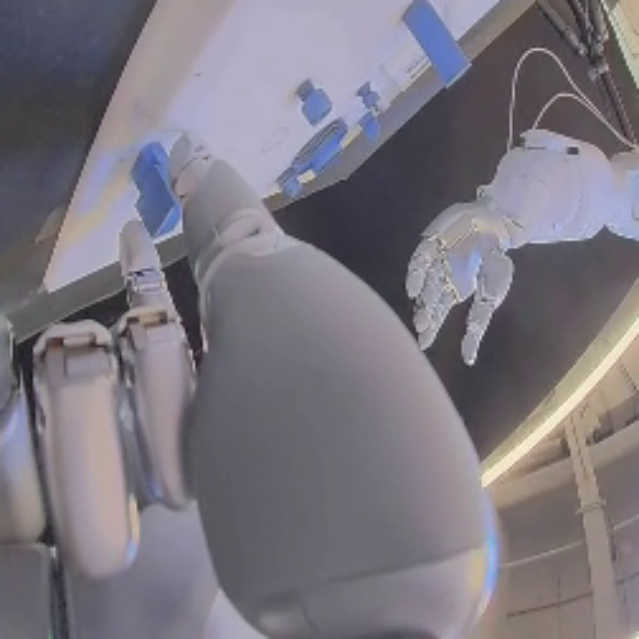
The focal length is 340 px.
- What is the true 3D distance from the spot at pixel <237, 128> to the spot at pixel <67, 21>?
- roughly 88 mm
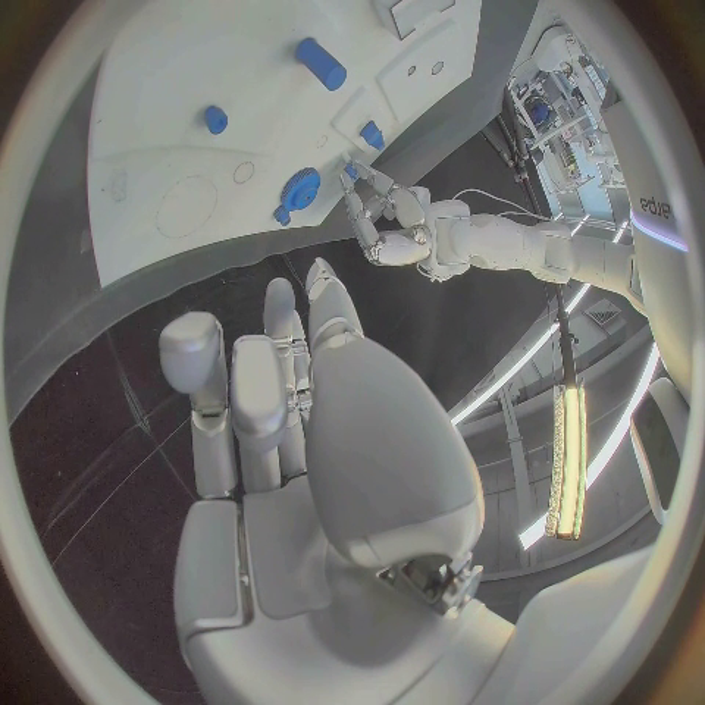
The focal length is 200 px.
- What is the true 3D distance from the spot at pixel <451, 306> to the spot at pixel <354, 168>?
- roughly 1045 mm
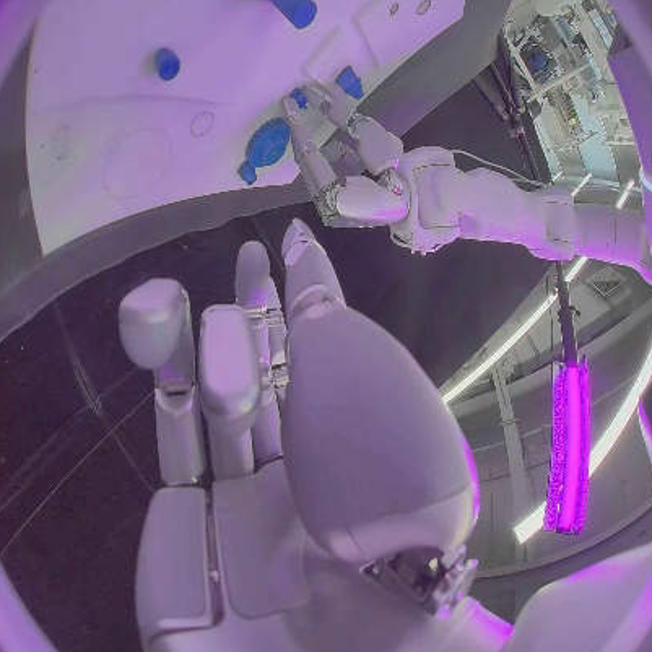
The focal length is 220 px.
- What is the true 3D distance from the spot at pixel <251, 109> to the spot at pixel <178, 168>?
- roughly 86 mm
